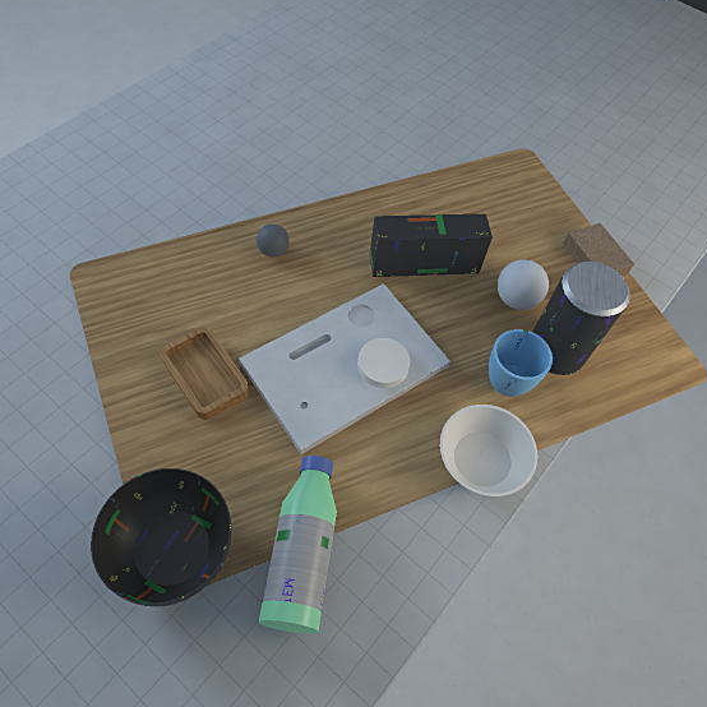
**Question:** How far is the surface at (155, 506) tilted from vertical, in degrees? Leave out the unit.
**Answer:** 45

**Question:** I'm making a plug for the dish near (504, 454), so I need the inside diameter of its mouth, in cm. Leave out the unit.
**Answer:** 9

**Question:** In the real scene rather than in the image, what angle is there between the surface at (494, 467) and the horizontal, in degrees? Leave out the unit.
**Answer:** 0

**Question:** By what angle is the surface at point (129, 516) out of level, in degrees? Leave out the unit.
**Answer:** 52

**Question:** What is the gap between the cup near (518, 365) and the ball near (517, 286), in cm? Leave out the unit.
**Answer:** 5

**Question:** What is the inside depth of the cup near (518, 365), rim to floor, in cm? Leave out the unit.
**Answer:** 5

